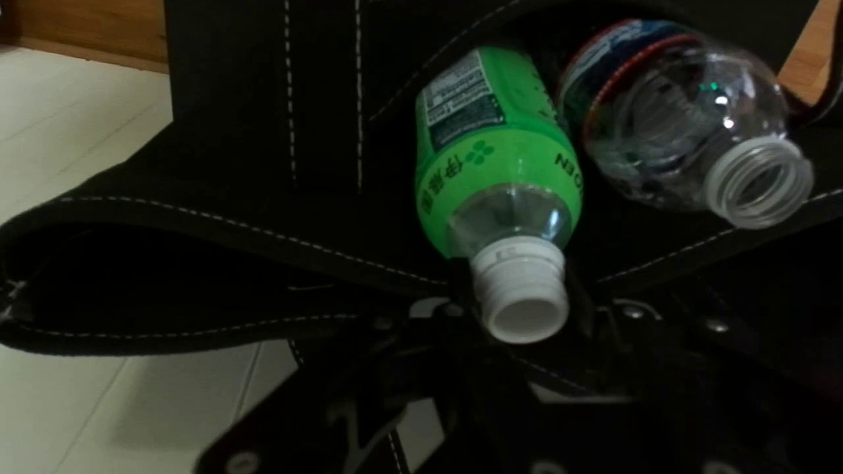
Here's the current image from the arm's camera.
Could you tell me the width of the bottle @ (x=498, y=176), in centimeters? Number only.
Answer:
6.2
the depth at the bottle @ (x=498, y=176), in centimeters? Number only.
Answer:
16.9
